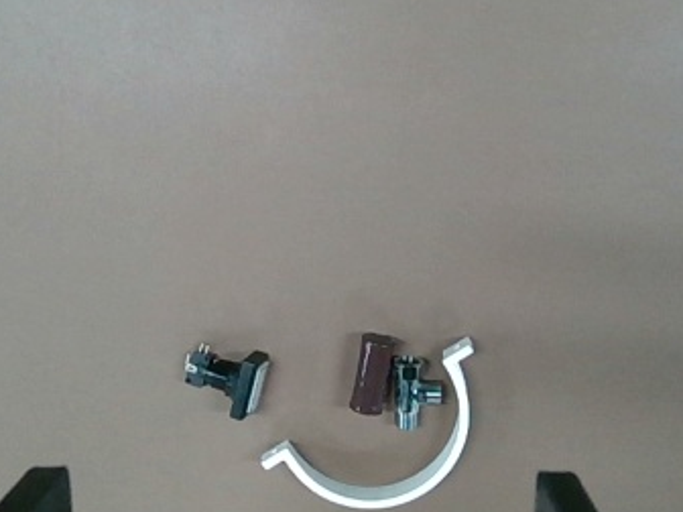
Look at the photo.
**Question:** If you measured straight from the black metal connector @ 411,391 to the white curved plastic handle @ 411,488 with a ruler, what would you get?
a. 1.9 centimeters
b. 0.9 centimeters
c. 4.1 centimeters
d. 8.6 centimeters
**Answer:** d

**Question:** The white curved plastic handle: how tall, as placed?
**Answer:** 2.1 centimeters.

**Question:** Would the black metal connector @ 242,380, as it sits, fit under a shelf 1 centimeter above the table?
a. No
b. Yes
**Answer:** a

